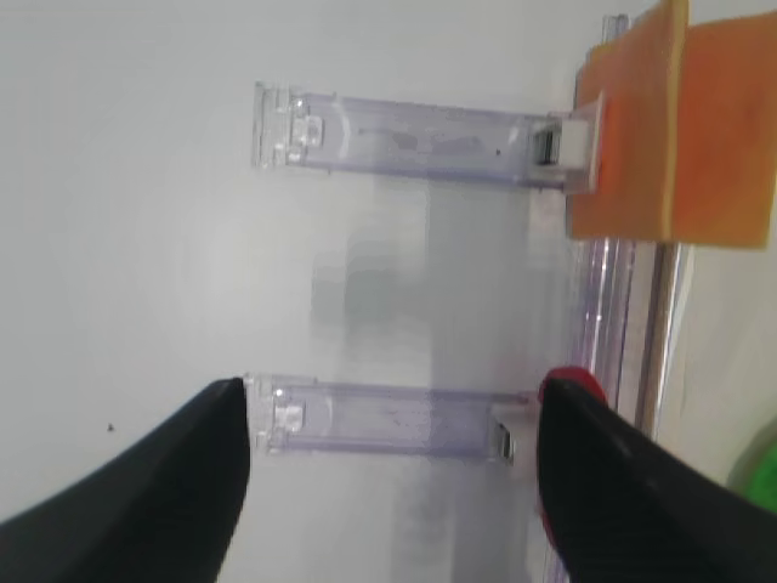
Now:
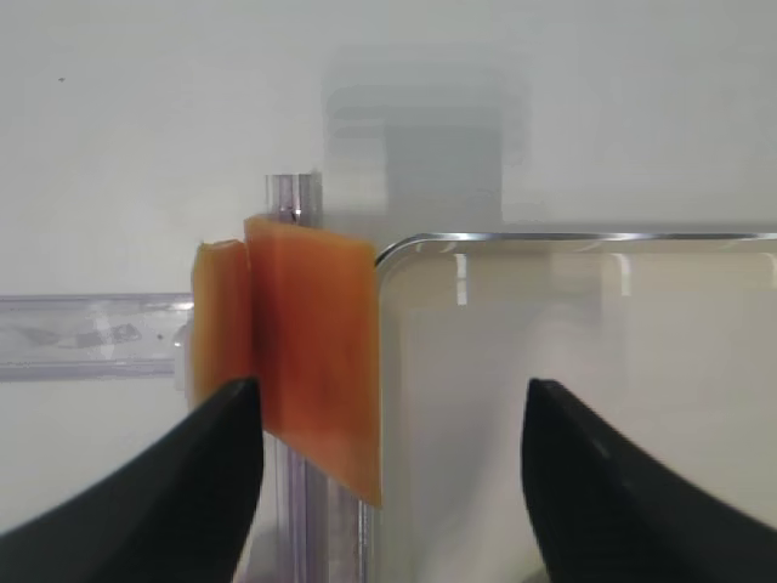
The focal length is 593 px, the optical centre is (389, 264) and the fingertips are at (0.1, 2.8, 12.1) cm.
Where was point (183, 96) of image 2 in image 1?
out of view
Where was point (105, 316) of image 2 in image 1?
[457, 126]
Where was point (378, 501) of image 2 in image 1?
[759, 242]
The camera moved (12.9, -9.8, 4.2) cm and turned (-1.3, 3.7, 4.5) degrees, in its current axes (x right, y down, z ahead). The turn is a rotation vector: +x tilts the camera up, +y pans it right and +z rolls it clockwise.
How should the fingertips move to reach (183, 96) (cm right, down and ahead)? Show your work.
In image 1: out of view, so can't triangulate
Estimated depth ≈ 24.6 cm
Right of the camera = (x − centre x) × depth / focal length = (183 − 389) × 24.6 / 593 = -8.5 cm
Down from the camera = (y − centre y) × depth / focal length = (96 − 264) × 24.6 / 593 = -7.0 cm
Offset = (right, down, depth) − fingertips = (-8.5, -7.0, 24.6) − (0.1, 2.8, 12.1) = (-8.6, -9.8, 12.5) cm
Is that point where the fingertips would close? no
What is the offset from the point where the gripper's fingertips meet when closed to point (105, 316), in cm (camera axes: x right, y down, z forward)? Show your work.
In image 1: (457, 126)
Lens distortion: small
Corrected for the turn = (457, 126) rotated by (1.3, -3.7, -4.5) degrees = (407, 109)
Parallax in x = 407 − 105 = 302 px
Pixels from centre = 407 − 389 = 18 px
Depth = (focal length × move right − pixels from centre × move ahead) / parallax = (593 × 12.9 − 18 × 4.2) / 302 = (7649.7 − 75.6) / 302 = 7574.1 / 302 = 25.1 cm
Right of the camera = (x − centre x) × depth / focal length = (105 − 389) × 25.1 / 593 = -12.0 cm
Down from the camera = (y − centre y) × depth / focal length = (316 − 264) × 25.1 / 593 = 2.2 cm
Offset = (right, down, depth) − fingertips = (-12.0, 2.2, 25.1) − (0.1, 2.8, 12.1) = (-12.1, -0.6, 13.0) cm
Is that point where the fingertips would close? no
